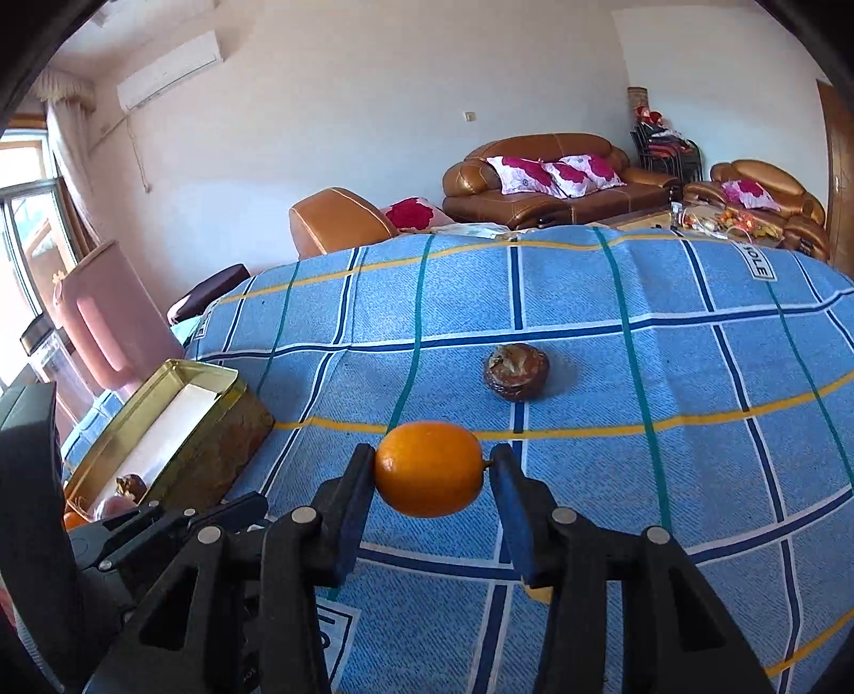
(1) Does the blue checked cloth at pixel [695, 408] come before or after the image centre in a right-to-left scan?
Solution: before
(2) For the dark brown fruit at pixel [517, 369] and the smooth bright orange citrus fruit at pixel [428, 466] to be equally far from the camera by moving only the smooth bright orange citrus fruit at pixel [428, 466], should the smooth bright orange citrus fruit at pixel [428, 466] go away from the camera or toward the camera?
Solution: away from the camera
